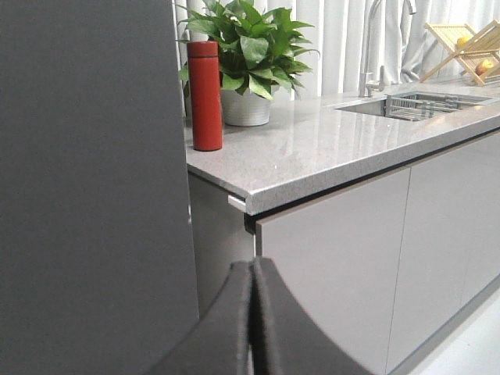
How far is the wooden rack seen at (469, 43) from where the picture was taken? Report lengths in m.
About 1.715 metres.
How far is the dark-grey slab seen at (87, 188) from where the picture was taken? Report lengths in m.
About 0.369 metres.
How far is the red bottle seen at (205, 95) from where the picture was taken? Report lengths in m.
About 0.822 metres.
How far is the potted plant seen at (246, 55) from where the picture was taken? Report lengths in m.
About 0.936 metres.
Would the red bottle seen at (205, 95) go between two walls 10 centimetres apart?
Yes
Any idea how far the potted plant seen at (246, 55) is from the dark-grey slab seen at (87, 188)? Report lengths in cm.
66.2 centimetres
